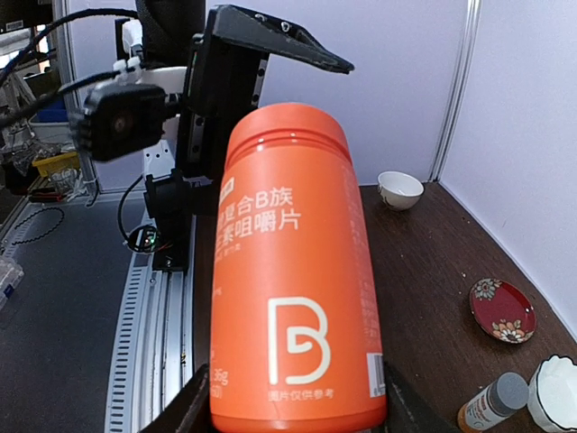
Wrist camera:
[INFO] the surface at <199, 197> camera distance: 19.0 centimeters
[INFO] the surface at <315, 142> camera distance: 9.6 centimeters
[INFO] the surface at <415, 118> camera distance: 80.3 centimeters
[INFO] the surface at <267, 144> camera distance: 9.5 centimeters
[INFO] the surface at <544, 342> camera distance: 40.9 centimeters
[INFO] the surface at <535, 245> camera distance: 55.4 centimeters
